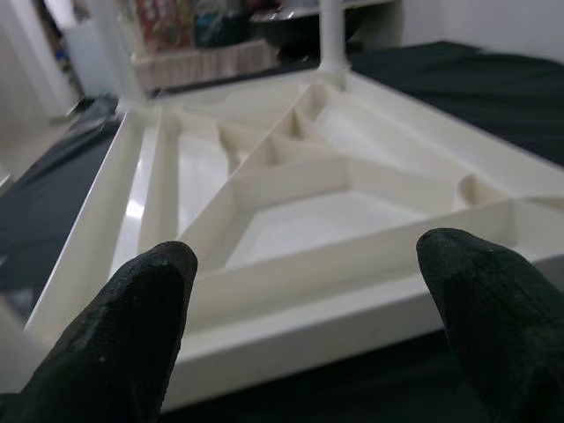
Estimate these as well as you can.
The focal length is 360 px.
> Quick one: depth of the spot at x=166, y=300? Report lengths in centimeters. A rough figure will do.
8
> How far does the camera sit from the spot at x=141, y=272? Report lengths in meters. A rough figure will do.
0.08
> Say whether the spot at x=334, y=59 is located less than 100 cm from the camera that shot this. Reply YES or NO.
YES
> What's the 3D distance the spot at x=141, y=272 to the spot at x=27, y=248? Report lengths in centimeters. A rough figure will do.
27
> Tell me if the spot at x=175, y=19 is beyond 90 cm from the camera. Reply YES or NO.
YES
